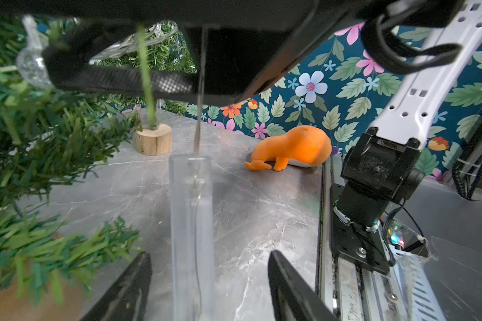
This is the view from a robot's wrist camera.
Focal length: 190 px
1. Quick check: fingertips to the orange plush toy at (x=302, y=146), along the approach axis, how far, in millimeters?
361 millimeters
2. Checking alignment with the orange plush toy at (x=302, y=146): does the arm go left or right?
right
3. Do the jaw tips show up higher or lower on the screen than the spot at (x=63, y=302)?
higher
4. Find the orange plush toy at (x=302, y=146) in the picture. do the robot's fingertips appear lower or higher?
lower
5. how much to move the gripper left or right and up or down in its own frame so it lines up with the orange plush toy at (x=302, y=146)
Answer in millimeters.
right 221 millimeters; down 112 millimeters
